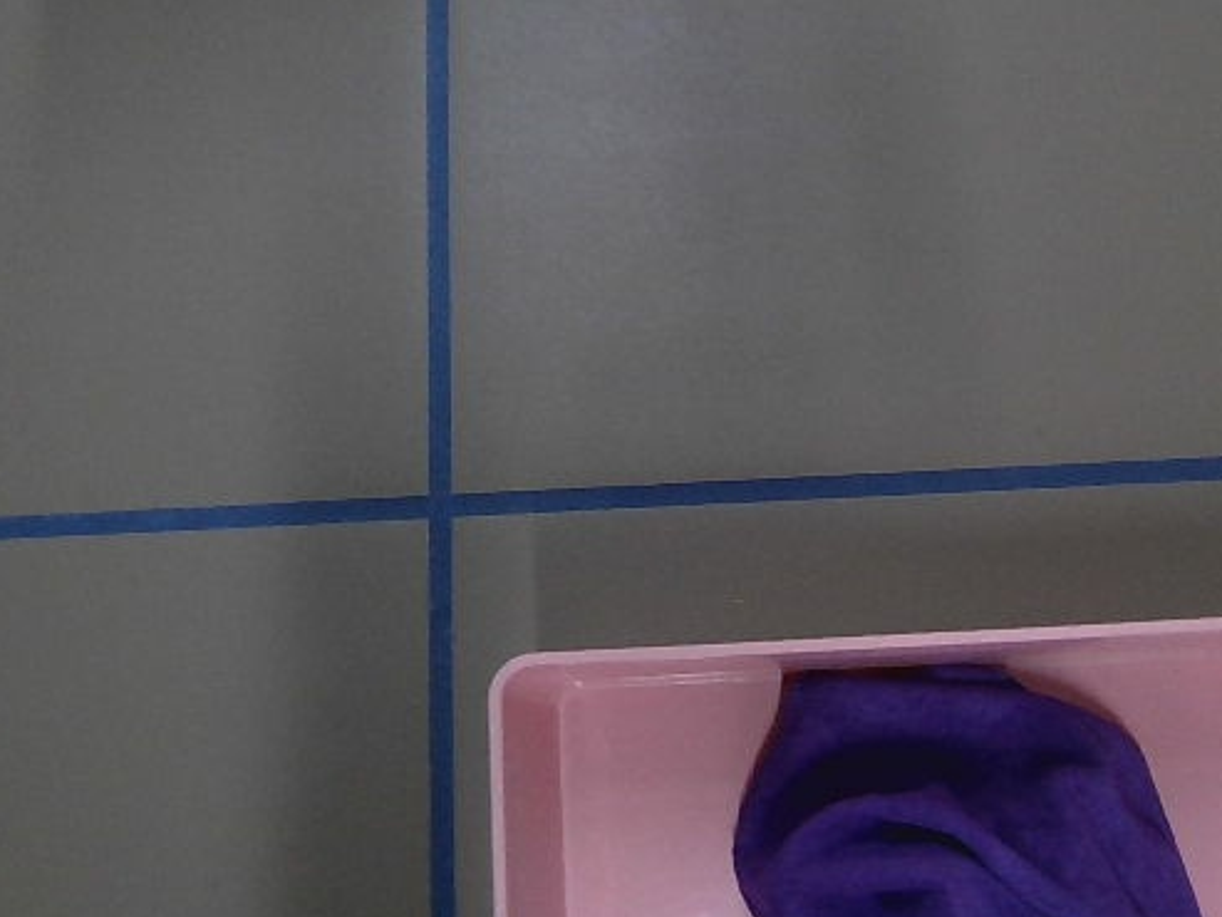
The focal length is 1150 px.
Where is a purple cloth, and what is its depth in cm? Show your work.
Location: (958, 843)
Edges: (737, 866), (1181, 866)
Span in the image = 1181 - 737 = 444 px
Real span ≈ 16.8 cm
Depth = focal length · real span / span in the image = 1150 · 16.8 / 444 = 43.5 cm
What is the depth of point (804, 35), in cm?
53.6
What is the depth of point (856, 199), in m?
0.52
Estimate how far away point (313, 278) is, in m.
0.52
